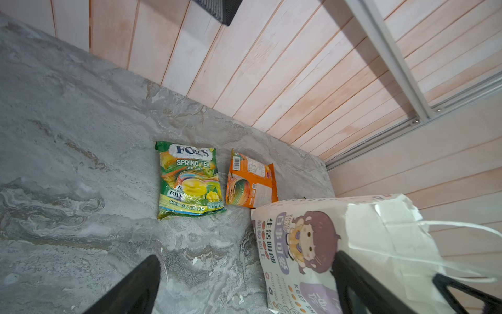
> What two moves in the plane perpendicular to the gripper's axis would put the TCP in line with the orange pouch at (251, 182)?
Right 0.012 m, down 0.153 m
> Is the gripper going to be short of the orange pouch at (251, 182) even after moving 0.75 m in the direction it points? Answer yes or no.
No
